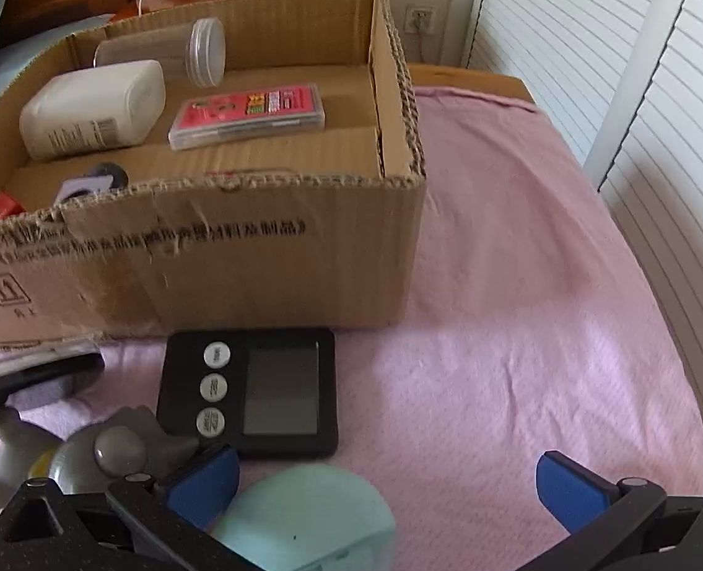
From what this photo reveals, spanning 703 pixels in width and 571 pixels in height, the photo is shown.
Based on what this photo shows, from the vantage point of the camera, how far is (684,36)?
1.088 ft

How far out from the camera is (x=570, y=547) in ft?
0.190

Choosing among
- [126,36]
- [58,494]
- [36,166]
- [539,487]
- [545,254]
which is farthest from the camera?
[126,36]

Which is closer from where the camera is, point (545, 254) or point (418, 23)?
point (545, 254)

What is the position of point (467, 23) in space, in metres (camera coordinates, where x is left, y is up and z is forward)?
(-0.296, 0.728, 1.090)

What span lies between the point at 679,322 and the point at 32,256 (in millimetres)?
518

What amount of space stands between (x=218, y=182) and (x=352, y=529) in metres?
0.109

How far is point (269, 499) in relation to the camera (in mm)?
127

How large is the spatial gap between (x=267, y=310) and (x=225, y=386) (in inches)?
1.28

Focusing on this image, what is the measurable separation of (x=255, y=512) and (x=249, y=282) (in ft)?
0.252

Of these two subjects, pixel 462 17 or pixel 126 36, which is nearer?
pixel 126 36

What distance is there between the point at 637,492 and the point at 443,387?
0.342 feet

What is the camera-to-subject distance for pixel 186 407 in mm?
159

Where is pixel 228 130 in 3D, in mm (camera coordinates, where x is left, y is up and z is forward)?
(68, 87, 240)

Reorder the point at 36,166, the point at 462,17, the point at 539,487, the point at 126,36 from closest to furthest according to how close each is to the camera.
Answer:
the point at 539,487
the point at 36,166
the point at 126,36
the point at 462,17

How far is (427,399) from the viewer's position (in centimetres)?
17.1

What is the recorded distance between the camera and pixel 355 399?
0.171 m

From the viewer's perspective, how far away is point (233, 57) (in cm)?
32.1

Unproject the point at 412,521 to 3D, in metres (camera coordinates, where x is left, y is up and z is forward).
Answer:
(-0.020, -0.080, 0.142)

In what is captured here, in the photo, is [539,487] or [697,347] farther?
[697,347]

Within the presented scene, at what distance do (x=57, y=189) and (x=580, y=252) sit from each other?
294 millimetres

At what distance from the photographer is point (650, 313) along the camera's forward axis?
19.9 centimetres

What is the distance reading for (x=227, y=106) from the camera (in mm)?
257
